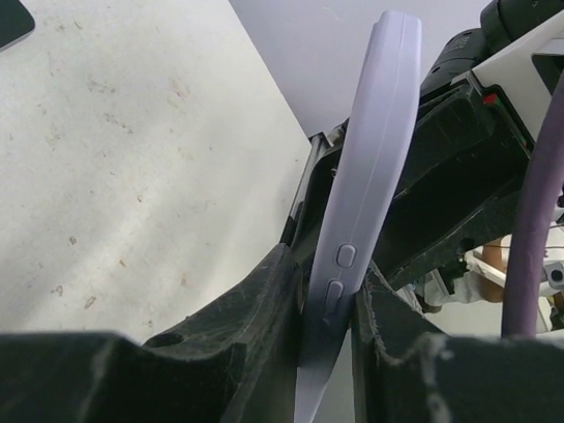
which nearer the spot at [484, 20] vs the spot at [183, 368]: The spot at [183, 368]
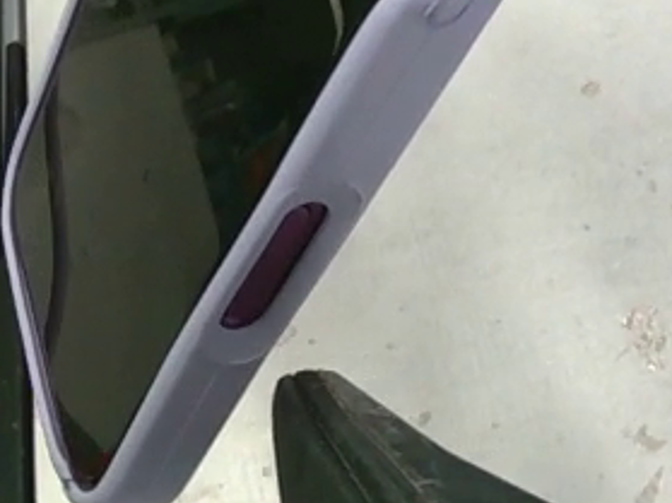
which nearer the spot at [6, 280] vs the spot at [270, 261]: The spot at [270, 261]
